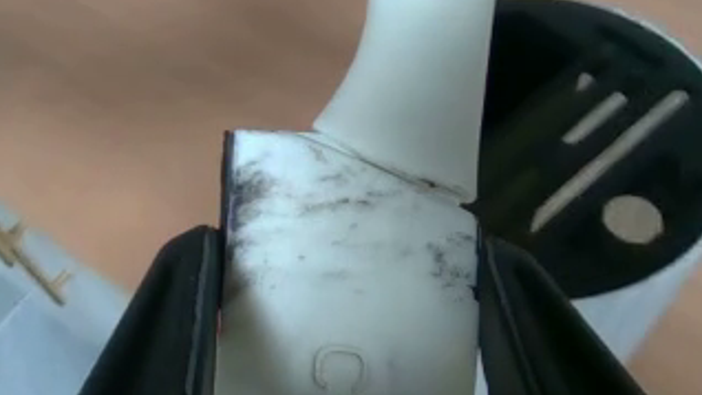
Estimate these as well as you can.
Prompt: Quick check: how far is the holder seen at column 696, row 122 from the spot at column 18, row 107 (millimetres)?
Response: 501 millimetres.

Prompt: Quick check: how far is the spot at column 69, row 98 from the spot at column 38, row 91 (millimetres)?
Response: 31 millimetres.

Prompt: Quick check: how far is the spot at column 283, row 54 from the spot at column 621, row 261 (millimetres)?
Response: 397 millimetres.

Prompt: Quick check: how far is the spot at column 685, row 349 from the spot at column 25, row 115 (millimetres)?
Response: 499 millimetres.

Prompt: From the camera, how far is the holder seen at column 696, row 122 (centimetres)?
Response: 26.5 centimetres.

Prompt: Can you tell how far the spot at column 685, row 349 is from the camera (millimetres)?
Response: 414 millimetres.

